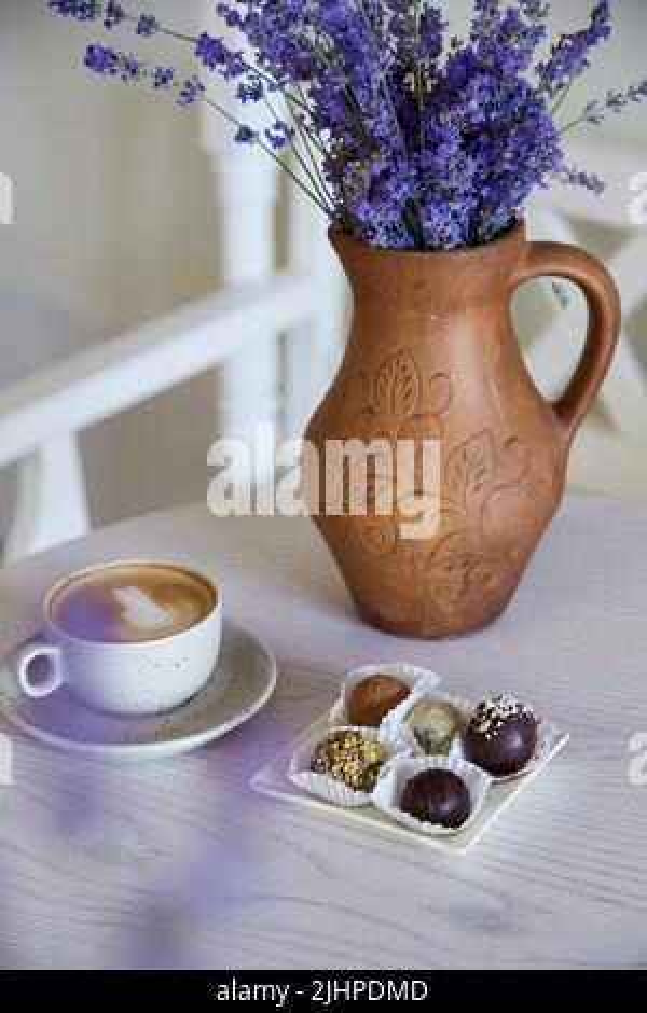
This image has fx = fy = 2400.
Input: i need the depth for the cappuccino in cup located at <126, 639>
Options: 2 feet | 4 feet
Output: 4 feet
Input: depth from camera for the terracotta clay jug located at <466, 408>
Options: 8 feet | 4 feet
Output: 4 feet
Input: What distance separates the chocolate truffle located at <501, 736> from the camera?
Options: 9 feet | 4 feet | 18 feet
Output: 4 feet
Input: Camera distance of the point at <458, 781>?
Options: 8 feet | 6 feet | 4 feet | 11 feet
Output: 4 feet
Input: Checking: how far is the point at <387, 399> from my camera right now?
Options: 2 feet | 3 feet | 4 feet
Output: 4 feet
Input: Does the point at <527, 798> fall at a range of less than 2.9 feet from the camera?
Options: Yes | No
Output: No
